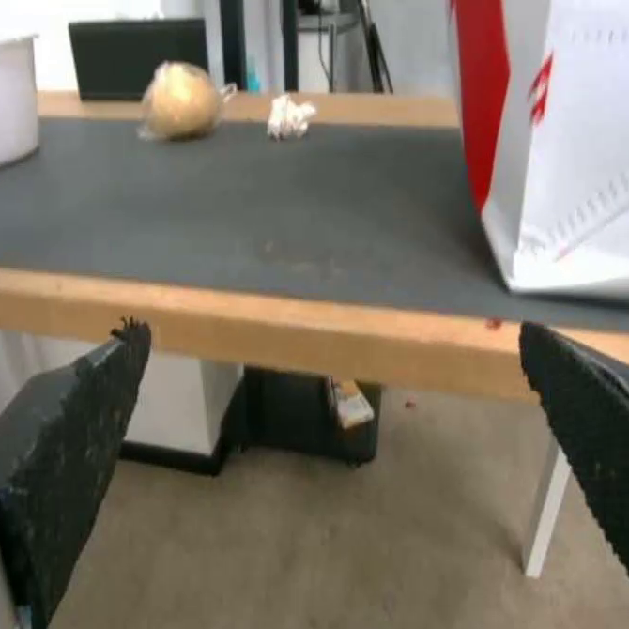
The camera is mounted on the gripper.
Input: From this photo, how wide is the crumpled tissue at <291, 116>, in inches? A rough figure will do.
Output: 2in.
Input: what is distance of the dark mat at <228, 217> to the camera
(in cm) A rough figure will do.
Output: 35cm.
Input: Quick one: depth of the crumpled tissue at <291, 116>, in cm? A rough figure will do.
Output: 53cm.
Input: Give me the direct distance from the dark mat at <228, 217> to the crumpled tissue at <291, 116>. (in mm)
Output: 222mm.
